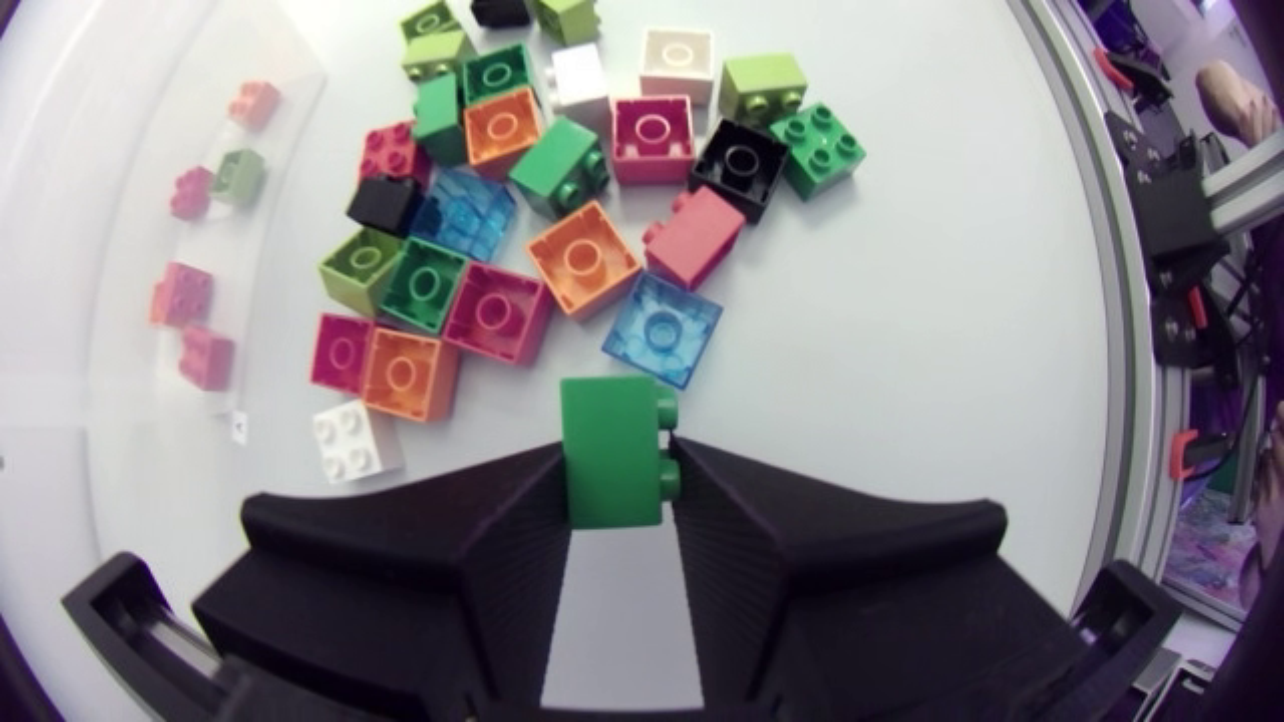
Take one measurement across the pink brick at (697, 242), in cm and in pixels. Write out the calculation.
True span: about 2.2 cm
Opposite edges: (670, 218), (718, 261)
Span in pixels = sqrt((718 - 670)^2 + (261 - 218)^2) = 64 px
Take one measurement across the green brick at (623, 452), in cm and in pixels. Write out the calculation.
True span: about 2.0 cm
Opposite edges: (565, 454), (665, 451)
Span in pixels = sqrt((665 - 565)^2 + (454 - 451)^2) = 100 px
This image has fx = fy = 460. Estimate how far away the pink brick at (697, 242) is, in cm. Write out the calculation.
Distance from the camera = focal length * true span / span in pixels = 460 * 2.2 / 64 = 15.8 cm
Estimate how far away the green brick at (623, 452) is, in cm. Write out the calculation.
Distance from the camera = focal length * true span / span in pixels = 460 * 2.0 / 100 = 9.2 cm
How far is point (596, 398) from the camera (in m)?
0.091
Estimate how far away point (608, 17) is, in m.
0.206
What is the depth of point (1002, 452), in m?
0.152
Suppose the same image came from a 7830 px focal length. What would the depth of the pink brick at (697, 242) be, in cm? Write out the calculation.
Distance from the camera = focal length * true span / span in pixels = 7830 * 2.2 / 64 = 269.2 cm
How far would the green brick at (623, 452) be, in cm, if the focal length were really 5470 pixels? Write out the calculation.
Distance from the camera = focal length * true span / span in pixels = 5470 * 2.0 / 100 = 109.4 cm
